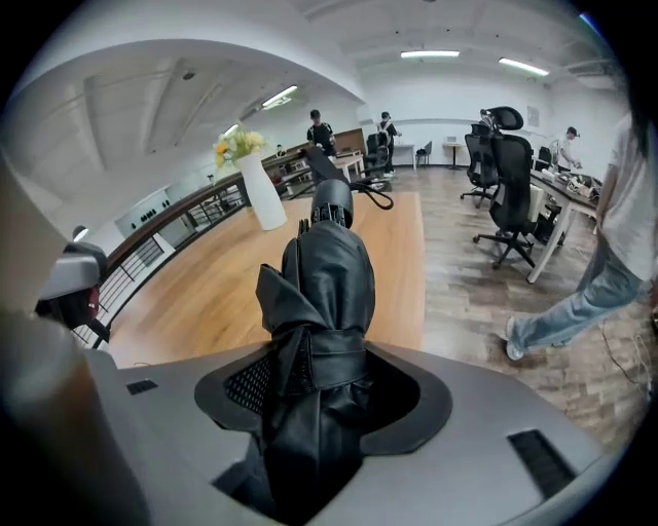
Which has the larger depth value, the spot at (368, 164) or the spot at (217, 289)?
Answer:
the spot at (368, 164)
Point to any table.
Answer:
(227, 277)
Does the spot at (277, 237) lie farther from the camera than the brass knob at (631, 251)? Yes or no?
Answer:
not in frame
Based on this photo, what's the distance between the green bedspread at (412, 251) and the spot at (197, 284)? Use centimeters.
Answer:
green bedspread not found
